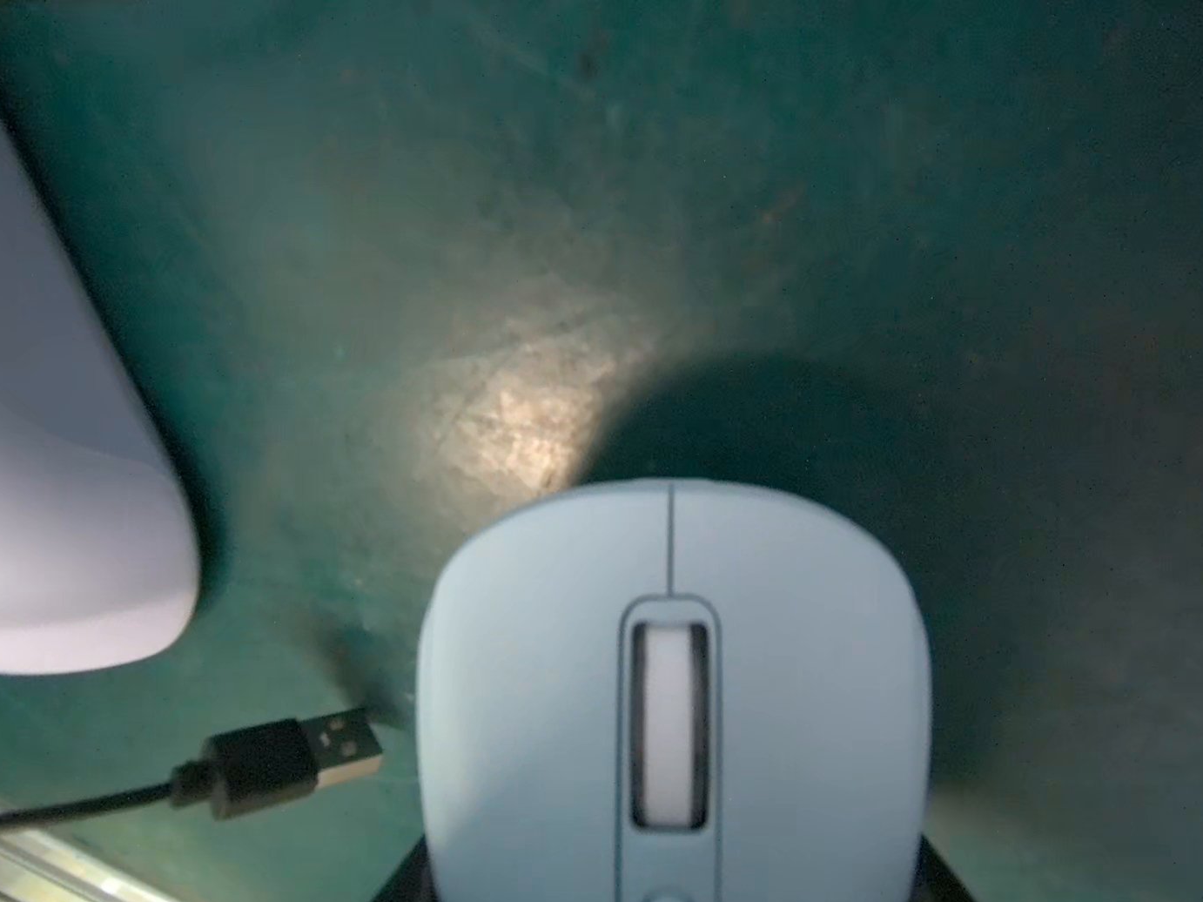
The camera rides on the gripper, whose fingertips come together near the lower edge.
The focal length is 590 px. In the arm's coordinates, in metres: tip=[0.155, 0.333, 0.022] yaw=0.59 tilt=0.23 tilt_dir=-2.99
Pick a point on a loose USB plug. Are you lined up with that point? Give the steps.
Loose USB plug: at (330, 742)
Going straight down, the gripper lands at: (686, 833)
Gap right in the picture ≈ -0.064 m
Gap up in the picture ≈ 0.007 m
Picture right, in the arm's axes = (cos(yaw), sin(yaw)) = (cos(0.59), sin(0.59)) = (0.831, 0.556)
Picture up, in the arm's axes = (-sin(yaw), cos(yaw)) = (-0.556, 0.831)
Move = gap right × picture right + gap up × picture up = -0.064 × (0.831, 0.556) + 0.007 × (-0.556, 0.831) = (-0.057, -0.030) m
Target = tip + move = (0.155, 0.333) + (-0.057, -0.030) = (0.098, 0.303) m
Distance to move = √((-0.057)² + (-0.030)²) = 0.064 m
Lined up (within 0.02 m)? 0.064 ≥ 0.02, so no
